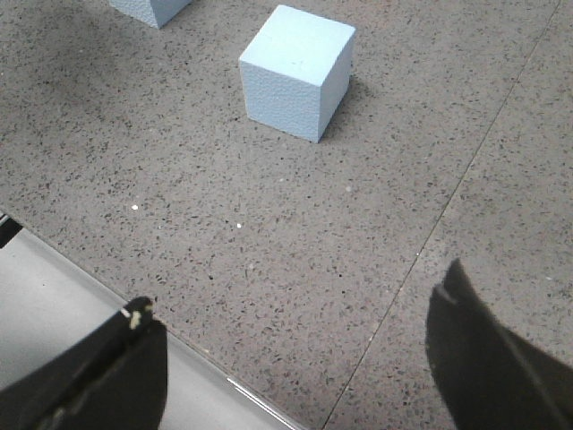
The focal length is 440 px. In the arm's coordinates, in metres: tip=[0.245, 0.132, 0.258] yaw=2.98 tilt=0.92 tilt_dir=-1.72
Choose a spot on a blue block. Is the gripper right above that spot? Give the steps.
Blue block: pixel (295, 63)
Spot straight below the gripper: (301, 408)
Offset right in the picture ≈ 0.003 m
Offset up in the picture ≈ 0.194 m
Picture right, in the arm's axes = (cos(yaw), sin(yaw)) = (cos(2.98), sin(2.98)) = (-0.987, 0.161)
Picture up, in the arm's axes = (-sin(yaw), cos(yaw)) = (-0.161, -0.987)
Move = offset right × picture right + offset up × picture up = 0.003 × (-0.987, 0.161) + 0.194 × (-0.161, -0.987) = (-0.034, -0.191) m
New position = tip + move = (0.245, 0.132) + (-0.034, -0.191) = (0.211, -0.059) m
Length of the move = √((-0.034)² + (-0.191)²) = 0.194 m
Lined up (within 0.02 m)? 0.194 ≥ 0.02, so no
